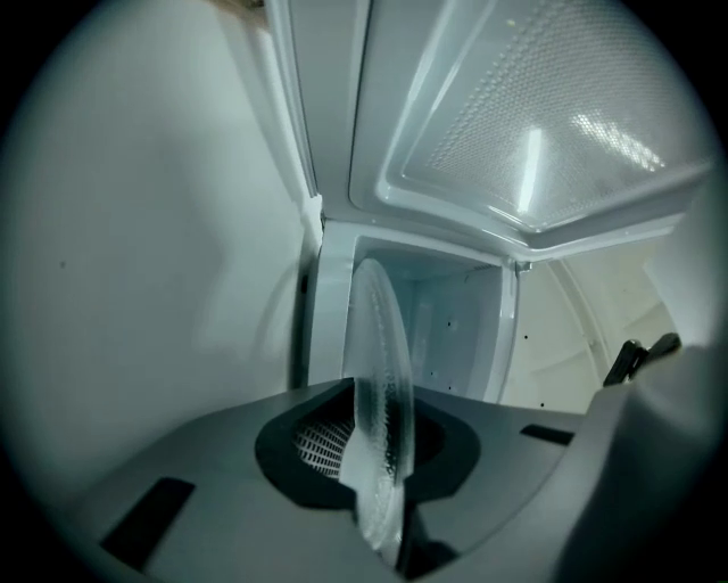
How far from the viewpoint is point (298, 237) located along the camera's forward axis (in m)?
0.129

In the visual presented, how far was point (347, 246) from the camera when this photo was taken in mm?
138

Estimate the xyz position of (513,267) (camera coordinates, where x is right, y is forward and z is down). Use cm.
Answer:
(18.2, 17.1, -3.0)

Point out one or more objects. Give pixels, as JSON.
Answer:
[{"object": "clear glass turntable plate", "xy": [381, 386]}]

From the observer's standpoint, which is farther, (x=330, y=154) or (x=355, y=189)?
(x=355, y=189)

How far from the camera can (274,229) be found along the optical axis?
8.7 centimetres

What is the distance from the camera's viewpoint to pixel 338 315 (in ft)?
0.438

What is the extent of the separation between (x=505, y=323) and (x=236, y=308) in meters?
0.244

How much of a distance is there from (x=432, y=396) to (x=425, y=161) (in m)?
0.122

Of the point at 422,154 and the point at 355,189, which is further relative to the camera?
the point at 355,189

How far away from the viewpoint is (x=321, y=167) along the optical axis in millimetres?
76

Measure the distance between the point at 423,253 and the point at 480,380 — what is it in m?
0.171

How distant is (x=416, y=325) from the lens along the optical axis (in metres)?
0.388

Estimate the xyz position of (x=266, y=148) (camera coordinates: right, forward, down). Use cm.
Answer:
(-4.5, 5.8, -6.5)

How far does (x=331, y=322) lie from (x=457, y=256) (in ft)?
0.468

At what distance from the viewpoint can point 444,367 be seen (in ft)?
0.935

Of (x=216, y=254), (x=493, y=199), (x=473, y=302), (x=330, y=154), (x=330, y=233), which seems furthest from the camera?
(x=473, y=302)

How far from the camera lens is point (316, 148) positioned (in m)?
0.063
